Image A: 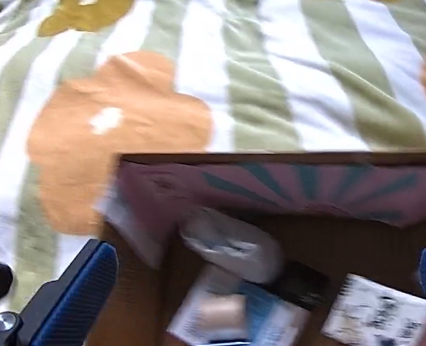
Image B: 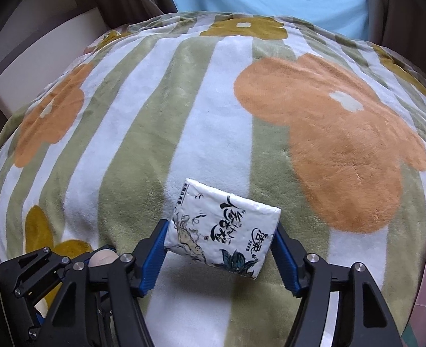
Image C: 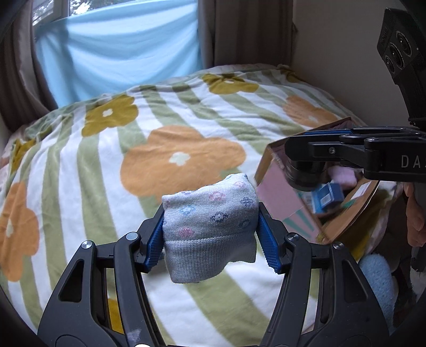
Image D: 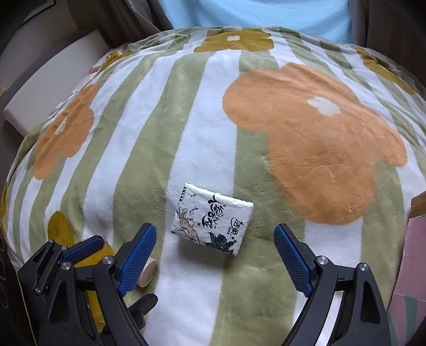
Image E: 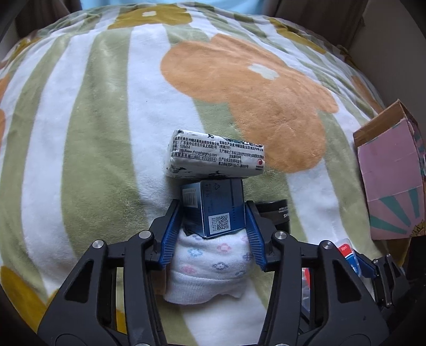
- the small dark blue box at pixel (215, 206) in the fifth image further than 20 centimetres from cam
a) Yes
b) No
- b
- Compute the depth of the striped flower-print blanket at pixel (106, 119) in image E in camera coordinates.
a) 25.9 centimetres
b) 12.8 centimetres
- b
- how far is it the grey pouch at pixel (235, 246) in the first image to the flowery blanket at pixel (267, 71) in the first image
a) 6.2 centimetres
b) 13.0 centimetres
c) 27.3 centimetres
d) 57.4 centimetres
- c
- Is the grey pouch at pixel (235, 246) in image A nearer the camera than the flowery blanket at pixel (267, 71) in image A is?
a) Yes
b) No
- a
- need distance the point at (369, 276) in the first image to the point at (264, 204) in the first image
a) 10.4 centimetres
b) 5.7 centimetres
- a
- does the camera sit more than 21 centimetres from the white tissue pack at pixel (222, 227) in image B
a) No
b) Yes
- a
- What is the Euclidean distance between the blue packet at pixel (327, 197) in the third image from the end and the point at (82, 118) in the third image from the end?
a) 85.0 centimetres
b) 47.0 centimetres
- a
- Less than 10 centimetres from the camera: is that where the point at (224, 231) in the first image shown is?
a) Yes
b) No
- b
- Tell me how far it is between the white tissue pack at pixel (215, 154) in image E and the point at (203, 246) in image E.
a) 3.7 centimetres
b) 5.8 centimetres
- b
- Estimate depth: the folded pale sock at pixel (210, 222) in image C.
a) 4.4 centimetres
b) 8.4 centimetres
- b
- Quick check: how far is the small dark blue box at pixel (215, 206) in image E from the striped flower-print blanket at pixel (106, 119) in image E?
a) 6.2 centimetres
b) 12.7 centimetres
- b
